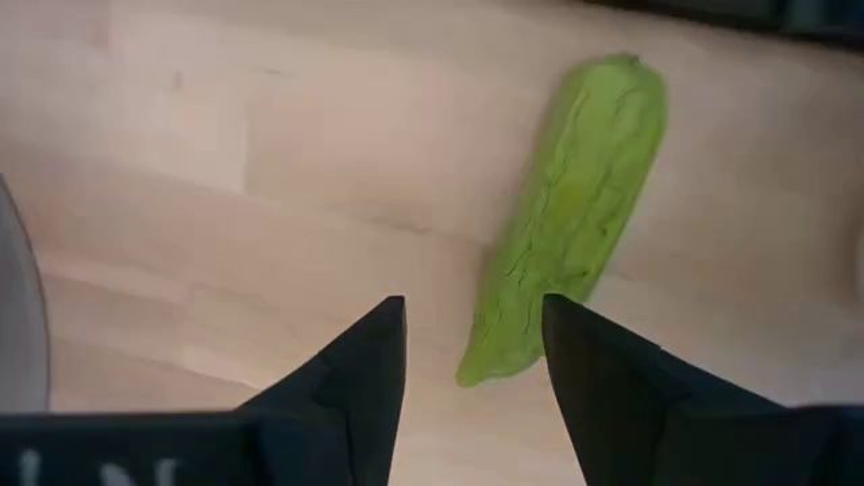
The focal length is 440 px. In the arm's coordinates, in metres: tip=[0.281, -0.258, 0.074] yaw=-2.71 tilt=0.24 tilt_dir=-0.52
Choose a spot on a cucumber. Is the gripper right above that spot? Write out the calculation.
Cucumber: at (574, 209)
Spot straight below the gripper: (483, 260)
Offset right in the image ≈ 0.031 m
Offset up in the image ≈ 0.024 m
Image right, in the arm's axes = (cos(yaw), sin(yaw)) = (cos(-2.71), sin(-2.71)) = (-0.908, -0.418)
Image up, in the arm's axes = (-sin(yaw), cos(yaw)) = (0.418, -0.908)
Move = offset right × image right + offset up × image up = 0.031 × (-0.908, -0.418) + 0.024 × (0.418, -0.908) = (-0.018, -0.035) m
Goal = tip + move = (0.281, -0.258) + (-0.018, -0.035) = (0.263, -0.293) m
Distance to move = √((-0.018)² + (-0.035)²) = 0.039 m
Lined up (within 0.02 m)? 0.039 ≥ 0.02, so no
